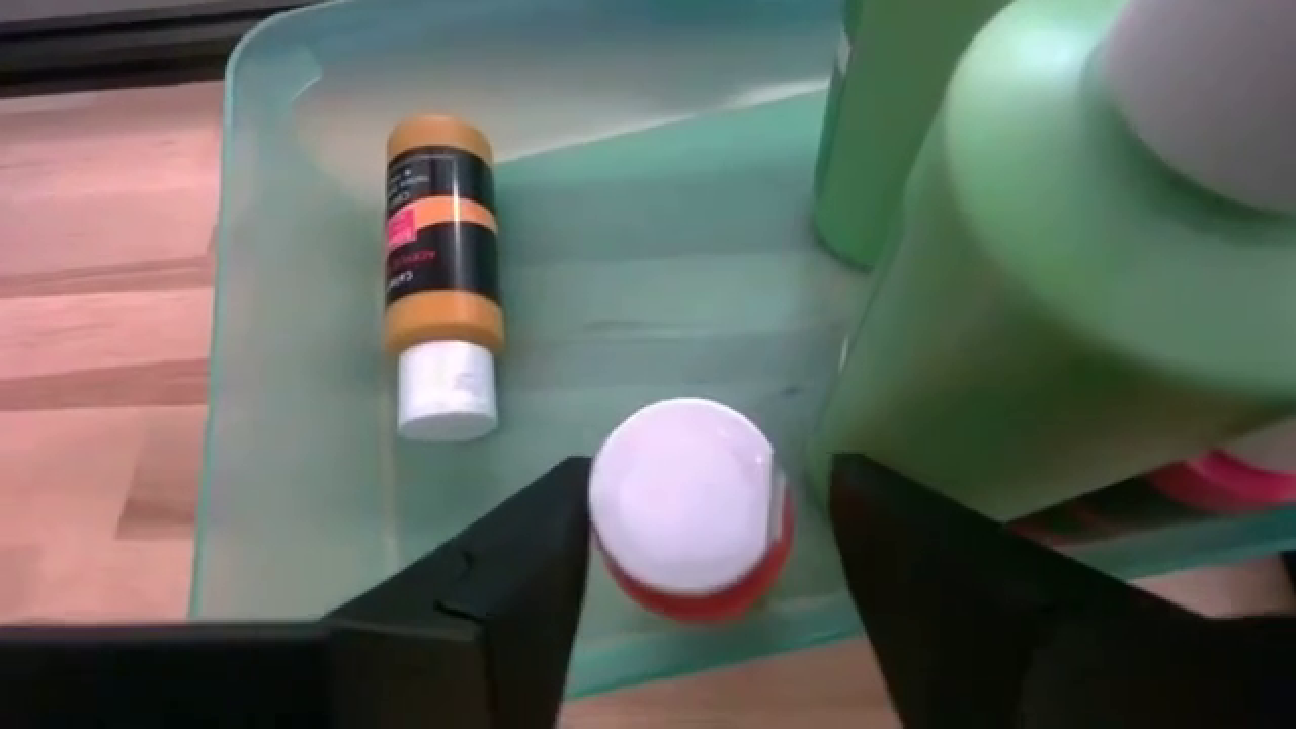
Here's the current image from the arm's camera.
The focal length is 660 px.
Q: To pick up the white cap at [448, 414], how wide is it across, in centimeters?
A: 2.6 centimeters.
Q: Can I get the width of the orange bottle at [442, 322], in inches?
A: 1.2 inches.
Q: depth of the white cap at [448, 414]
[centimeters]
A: 17.8 centimeters.
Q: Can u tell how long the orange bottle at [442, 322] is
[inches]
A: 4.0 inches.
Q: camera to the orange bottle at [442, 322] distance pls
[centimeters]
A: 18.0 centimeters.
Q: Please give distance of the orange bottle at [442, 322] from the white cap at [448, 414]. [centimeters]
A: 2.5 centimeters.
